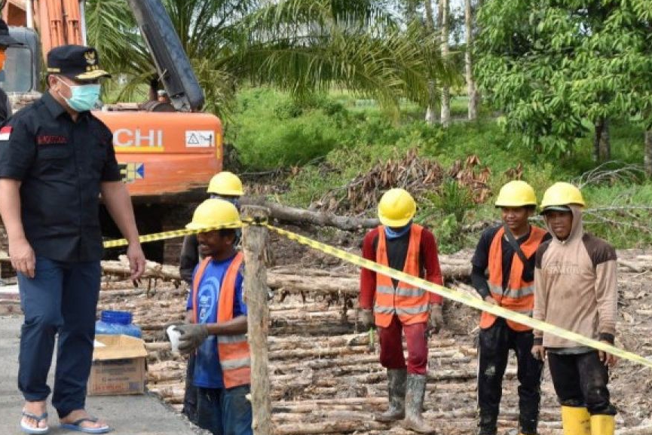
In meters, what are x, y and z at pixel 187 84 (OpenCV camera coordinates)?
(-1.64, -1.58, 14.31)

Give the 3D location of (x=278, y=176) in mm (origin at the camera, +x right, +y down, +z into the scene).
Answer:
(-925, -807, 23577)

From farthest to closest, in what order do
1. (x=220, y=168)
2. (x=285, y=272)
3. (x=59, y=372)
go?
(x=220, y=168) > (x=285, y=272) > (x=59, y=372)

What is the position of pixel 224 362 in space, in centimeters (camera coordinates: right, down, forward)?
(-54, 77, 643)

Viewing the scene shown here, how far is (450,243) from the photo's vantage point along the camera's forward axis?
1457cm

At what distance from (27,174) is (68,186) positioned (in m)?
0.21

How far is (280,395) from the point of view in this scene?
8.50 metres

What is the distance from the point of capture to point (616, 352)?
247 inches

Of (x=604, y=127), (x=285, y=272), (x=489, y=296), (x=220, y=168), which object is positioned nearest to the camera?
(x=489, y=296)

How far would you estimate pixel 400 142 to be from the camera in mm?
23386

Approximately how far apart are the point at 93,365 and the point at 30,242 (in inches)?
51.7

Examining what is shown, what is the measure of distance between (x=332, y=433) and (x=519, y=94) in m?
13.6

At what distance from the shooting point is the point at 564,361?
6921 millimetres

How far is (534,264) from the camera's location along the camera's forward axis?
291 inches

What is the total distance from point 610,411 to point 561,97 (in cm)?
1350

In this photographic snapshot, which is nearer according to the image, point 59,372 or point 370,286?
point 59,372

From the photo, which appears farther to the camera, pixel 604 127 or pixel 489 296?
pixel 604 127

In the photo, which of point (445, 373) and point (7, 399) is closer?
point (7, 399)

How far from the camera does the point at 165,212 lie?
564 inches

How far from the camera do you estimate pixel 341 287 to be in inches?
404

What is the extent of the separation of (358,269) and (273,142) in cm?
1366

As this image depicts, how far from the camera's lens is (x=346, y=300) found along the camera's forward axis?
10.4m

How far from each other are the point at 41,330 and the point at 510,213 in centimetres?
312
